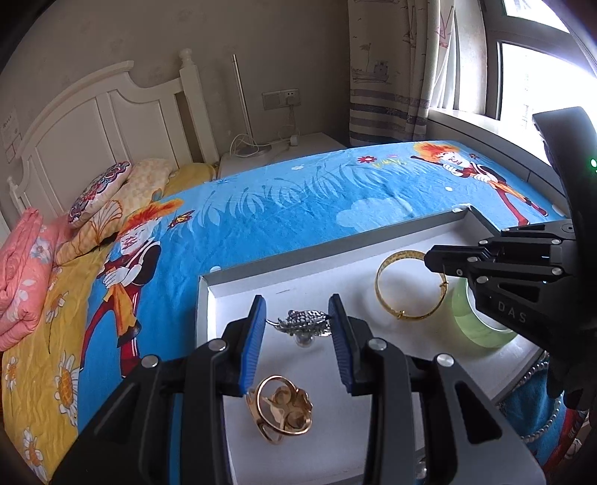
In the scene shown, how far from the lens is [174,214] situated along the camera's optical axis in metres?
0.33

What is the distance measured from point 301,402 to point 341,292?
0.10m

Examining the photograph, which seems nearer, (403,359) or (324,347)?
(403,359)

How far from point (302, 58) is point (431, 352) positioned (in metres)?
1.16

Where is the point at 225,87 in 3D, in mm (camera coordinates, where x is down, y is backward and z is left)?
(-706, -816, 321)

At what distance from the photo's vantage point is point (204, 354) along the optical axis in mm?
64

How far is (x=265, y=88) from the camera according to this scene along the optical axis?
0.87 metres

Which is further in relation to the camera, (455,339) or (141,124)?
(141,124)

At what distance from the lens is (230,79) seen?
798mm

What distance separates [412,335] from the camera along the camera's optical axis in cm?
15.0

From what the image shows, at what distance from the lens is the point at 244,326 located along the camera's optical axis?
0.08m

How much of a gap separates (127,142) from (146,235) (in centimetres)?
89.1

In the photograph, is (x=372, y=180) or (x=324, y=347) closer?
(x=324, y=347)

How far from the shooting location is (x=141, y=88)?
2.177 feet

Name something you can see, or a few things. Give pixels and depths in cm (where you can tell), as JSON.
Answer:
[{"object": "gold ring", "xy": [282, 409]}, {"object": "silver filigree brooch", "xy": [304, 323], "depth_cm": 12.3}]

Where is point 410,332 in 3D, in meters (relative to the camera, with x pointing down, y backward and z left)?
(0.066, -0.152, -0.086)

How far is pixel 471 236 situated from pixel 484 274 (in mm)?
135

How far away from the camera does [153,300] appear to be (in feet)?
0.68
